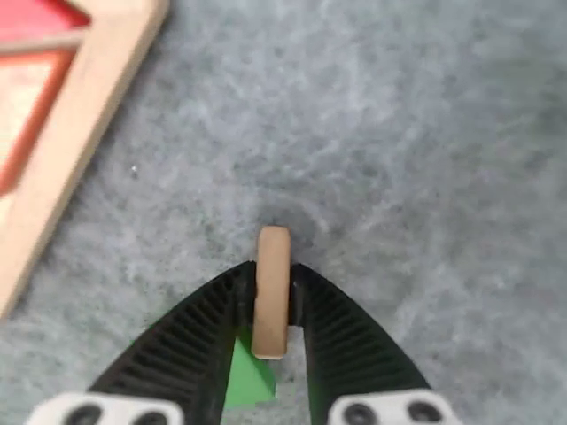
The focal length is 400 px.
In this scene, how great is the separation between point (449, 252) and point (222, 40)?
86mm

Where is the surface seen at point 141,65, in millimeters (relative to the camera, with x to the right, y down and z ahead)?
(-37, -36, 98)

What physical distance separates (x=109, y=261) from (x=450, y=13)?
0.116m

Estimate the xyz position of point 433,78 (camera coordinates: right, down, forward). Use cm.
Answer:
(3.4, -3.3, 9.8)

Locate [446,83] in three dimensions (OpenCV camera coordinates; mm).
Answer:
(37, -32, 98)

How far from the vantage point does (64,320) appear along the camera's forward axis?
0.137m

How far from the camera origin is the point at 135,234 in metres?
0.120

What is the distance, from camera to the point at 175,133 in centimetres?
10.6

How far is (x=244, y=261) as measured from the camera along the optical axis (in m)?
0.123

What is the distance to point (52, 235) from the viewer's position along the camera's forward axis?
0.122 m

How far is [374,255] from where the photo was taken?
120mm

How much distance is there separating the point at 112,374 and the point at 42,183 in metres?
0.056

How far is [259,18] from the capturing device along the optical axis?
0.304ft

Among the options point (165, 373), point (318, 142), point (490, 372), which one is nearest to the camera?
point (165, 373)

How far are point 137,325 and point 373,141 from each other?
0.099 m

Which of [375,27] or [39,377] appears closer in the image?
[375,27]

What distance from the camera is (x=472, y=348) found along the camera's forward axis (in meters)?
0.135

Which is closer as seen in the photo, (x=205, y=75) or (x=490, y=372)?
(x=205, y=75)

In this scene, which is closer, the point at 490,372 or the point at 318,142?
the point at 318,142

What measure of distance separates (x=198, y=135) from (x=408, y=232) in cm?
6.5

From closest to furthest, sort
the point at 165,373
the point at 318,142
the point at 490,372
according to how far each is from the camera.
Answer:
the point at 165,373, the point at 318,142, the point at 490,372

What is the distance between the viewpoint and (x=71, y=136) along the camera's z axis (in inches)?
3.88

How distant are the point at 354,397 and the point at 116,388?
0.152ft
